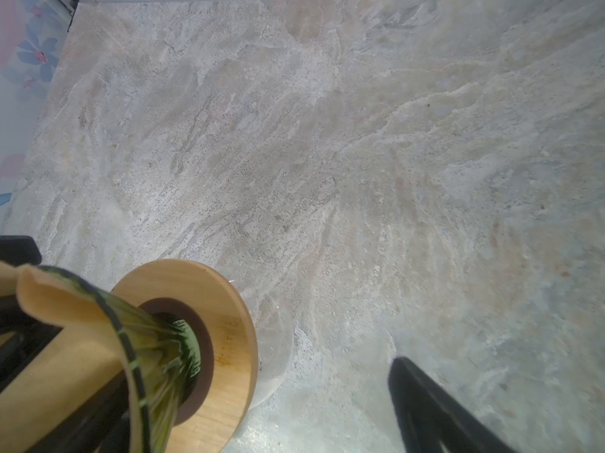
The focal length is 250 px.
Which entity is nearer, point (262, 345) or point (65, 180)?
point (262, 345)

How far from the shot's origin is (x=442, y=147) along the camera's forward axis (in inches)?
9.84

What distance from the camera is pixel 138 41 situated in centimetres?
32.0

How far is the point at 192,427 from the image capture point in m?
0.12

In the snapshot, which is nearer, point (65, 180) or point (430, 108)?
point (430, 108)

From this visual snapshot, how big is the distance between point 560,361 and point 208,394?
10.01 inches

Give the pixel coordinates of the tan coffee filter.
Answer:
(57, 298)

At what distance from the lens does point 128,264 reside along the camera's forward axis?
271 millimetres

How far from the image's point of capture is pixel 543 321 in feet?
0.72

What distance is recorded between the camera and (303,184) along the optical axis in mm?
260

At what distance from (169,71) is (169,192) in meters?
0.15

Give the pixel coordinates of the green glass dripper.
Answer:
[163,353]

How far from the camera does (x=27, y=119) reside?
0.36 metres

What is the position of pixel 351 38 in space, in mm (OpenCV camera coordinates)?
(50, -188, 279)

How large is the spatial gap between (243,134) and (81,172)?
22.6 centimetres

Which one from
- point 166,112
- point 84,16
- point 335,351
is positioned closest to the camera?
point 335,351

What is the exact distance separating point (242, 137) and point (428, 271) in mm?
222

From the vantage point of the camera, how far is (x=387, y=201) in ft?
0.81

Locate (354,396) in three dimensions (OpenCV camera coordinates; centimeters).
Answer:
(4.2, 13.7, 22.5)
